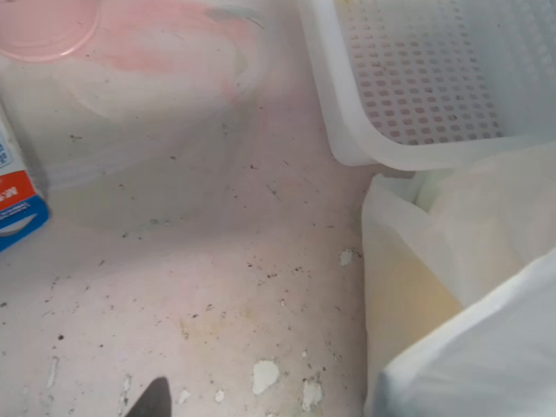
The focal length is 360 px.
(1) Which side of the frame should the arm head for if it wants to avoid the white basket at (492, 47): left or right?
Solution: Left.
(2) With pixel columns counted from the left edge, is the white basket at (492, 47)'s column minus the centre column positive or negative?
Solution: Positive.
